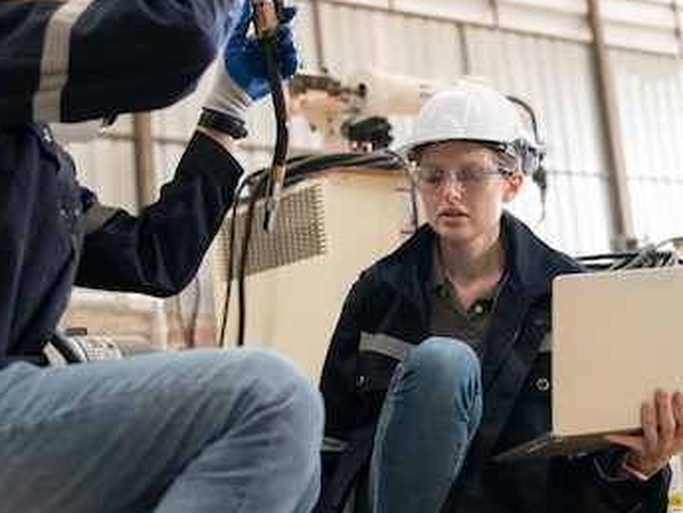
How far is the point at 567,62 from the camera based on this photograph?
7.31 meters

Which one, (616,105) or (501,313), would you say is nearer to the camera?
(501,313)

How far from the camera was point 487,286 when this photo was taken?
2.11 metres

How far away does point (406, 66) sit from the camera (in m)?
6.51

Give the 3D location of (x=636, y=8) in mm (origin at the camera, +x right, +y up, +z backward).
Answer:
(1994, 1681, -7771)

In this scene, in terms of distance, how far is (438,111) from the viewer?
219 cm

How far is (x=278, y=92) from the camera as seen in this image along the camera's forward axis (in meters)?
1.51

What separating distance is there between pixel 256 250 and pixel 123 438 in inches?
77.5

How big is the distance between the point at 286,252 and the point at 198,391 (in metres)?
1.84

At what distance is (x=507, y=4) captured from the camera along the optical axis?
7.13 meters

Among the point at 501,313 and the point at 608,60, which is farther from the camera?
the point at 608,60

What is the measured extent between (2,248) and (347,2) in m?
5.34

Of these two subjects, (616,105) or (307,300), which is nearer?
(307,300)

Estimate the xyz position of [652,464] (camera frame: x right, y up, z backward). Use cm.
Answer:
(49, -33, -185)

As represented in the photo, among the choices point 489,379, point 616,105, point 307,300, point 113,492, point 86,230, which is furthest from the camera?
point 616,105

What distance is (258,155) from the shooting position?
232 inches

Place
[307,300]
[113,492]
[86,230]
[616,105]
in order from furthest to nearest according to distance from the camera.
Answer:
[616,105] > [307,300] > [86,230] > [113,492]

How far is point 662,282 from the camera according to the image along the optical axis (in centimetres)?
176

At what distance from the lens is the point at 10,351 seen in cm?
126

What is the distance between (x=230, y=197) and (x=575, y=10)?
621 cm

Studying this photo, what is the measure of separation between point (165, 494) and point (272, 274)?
73.4 inches

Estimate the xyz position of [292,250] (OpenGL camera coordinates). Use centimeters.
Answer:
(-13, 2, -291)

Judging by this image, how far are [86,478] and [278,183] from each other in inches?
23.4
